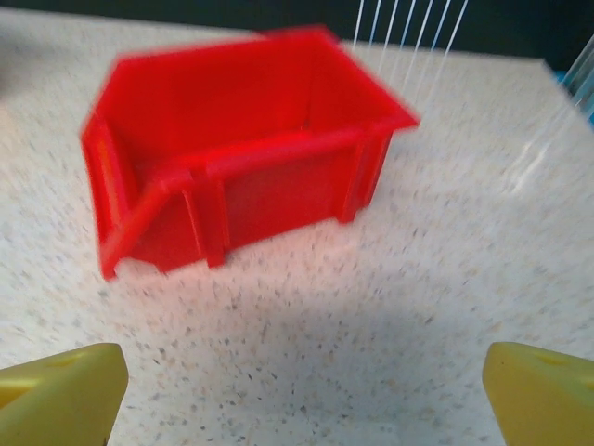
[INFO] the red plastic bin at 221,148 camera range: 29 cm
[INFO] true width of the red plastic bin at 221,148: 13 cm
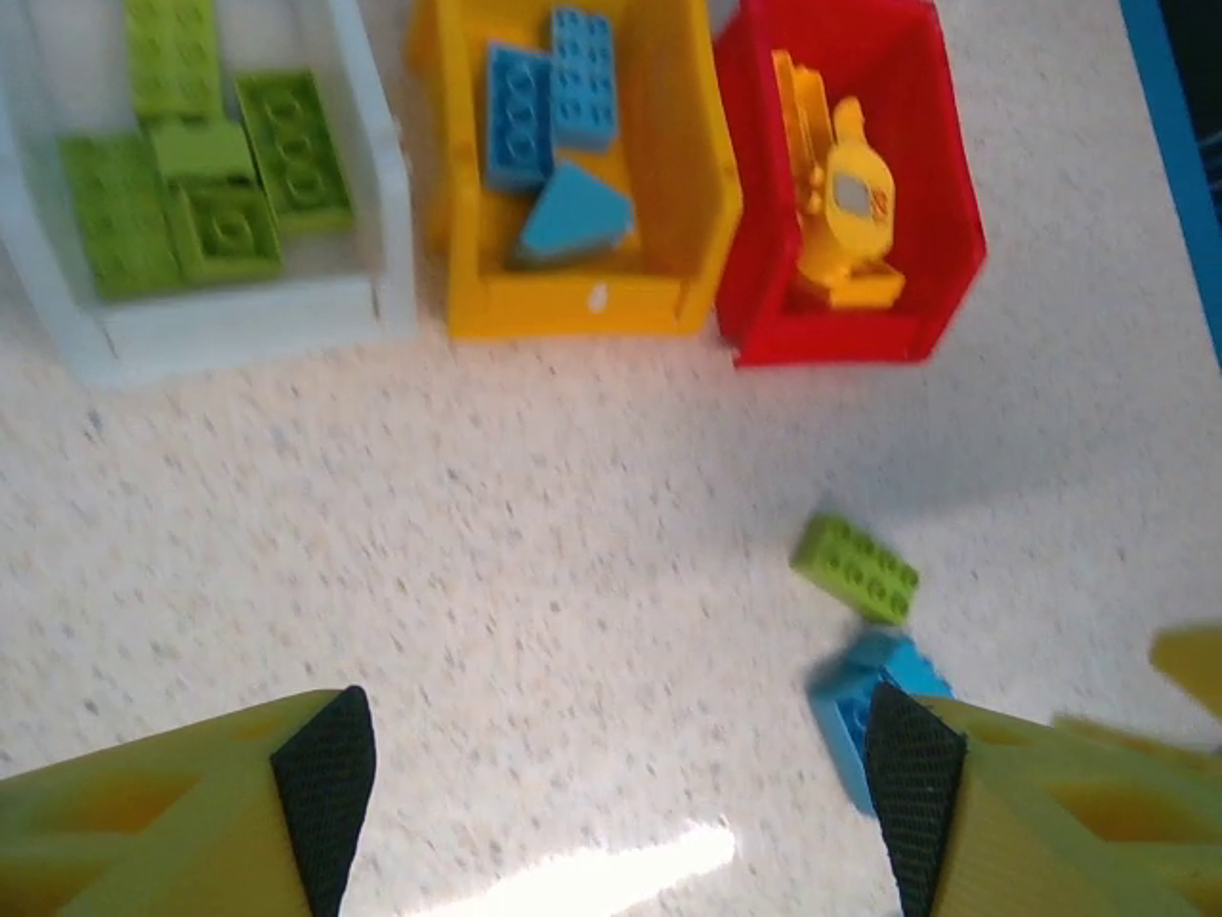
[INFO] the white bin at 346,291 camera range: 28 cm
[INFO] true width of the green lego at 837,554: 3 cm
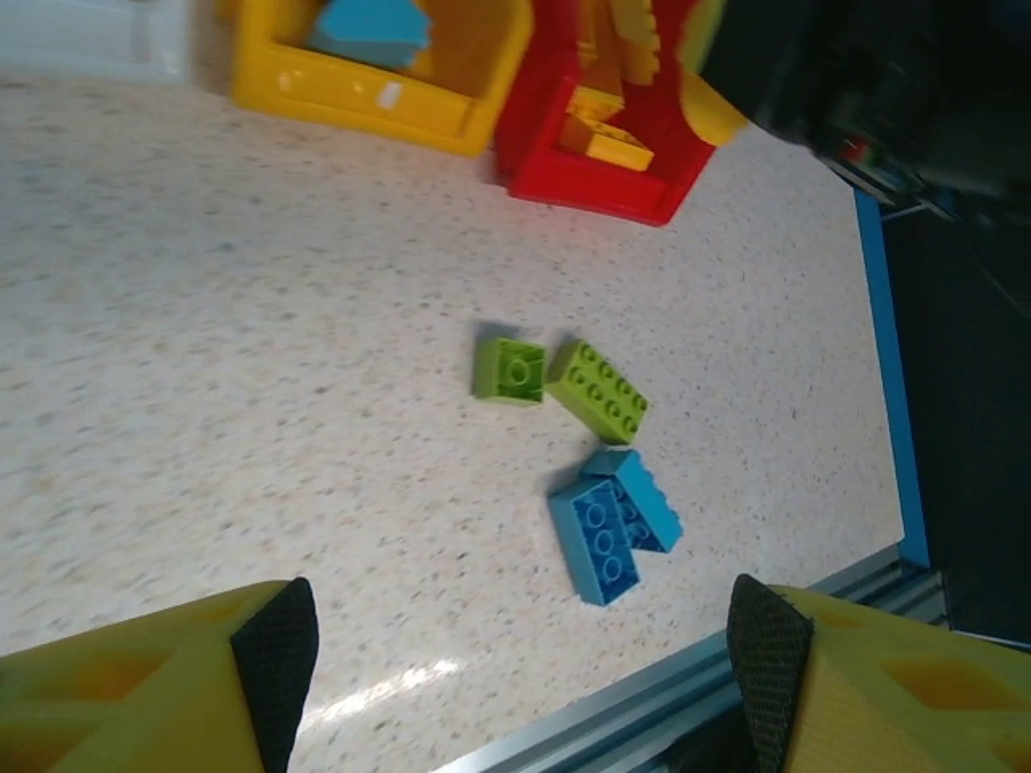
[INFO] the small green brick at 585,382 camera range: 35 cm
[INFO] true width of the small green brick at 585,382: 3 cm
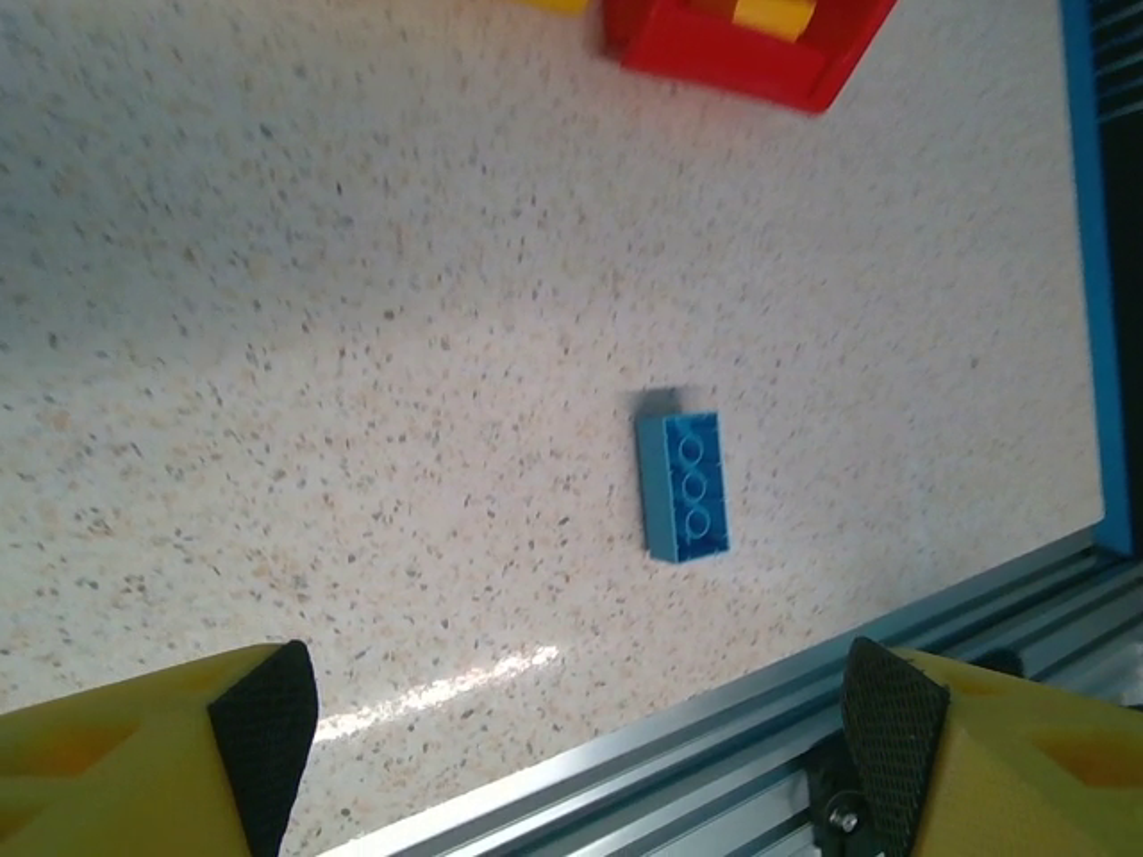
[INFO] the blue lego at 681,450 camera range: 31 cm
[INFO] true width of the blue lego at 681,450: 4 cm
